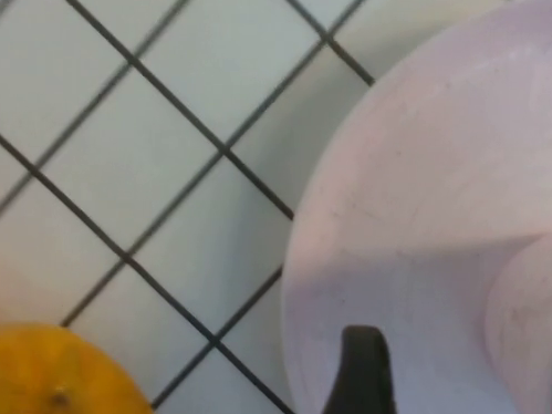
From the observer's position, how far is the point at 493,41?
233 millimetres

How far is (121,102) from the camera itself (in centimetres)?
26.1

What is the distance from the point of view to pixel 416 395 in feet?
0.800

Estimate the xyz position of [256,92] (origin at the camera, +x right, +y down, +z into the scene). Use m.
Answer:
(-0.008, -0.044, 0.259)

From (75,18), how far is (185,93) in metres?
0.049

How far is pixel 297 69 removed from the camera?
0.257m

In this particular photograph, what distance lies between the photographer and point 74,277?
0.261 meters

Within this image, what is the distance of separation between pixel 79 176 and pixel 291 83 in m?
0.089

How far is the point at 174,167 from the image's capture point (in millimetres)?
262

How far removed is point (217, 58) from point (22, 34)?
7.4 cm

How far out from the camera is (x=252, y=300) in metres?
0.261

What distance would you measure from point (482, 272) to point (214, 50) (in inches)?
5.13

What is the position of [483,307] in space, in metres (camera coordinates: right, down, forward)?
(0.075, 0.036, 0.242)

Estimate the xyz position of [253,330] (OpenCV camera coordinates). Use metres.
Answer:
(-0.009, 0.048, 0.263)

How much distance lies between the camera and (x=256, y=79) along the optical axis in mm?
259

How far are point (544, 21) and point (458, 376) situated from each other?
5.05 inches

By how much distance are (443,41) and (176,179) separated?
0.365 ft

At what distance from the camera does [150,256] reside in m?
0.261
